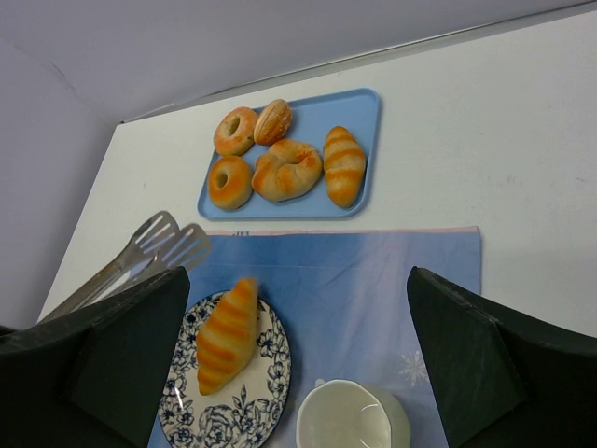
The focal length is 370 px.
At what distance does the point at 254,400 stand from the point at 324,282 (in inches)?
6.67

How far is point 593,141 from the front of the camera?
397mm

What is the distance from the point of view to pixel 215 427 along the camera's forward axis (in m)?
0.459

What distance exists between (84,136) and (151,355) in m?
0.942

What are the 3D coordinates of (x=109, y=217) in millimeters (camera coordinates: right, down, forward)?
(-396, -12, 780)

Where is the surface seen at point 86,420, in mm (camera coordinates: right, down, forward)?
(-45, 43, 79)

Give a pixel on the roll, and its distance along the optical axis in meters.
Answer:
(227,340), 0.448 meters

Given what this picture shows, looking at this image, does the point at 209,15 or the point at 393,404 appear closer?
the point at 393,404

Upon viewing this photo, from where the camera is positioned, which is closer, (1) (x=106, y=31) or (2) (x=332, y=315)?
(2) (x=332, y=315)

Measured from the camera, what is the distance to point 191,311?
1.768ft

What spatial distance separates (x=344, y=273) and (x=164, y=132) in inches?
22.01

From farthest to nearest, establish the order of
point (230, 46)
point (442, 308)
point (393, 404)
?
point (230, 46) → point (393, 404) → point (442, 308)

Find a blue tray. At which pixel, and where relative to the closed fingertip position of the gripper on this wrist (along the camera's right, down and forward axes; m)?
[364, 107], offset (0.107, -0.198, 0.419)

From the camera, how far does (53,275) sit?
82.0cm

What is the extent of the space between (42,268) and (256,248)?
0.561m

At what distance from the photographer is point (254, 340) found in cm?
47.1

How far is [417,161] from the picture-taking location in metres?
0.489

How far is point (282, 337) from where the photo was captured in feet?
1.505

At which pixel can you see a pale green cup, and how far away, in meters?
(349, 414), 0.358 meters

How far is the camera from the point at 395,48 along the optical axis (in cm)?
59.8
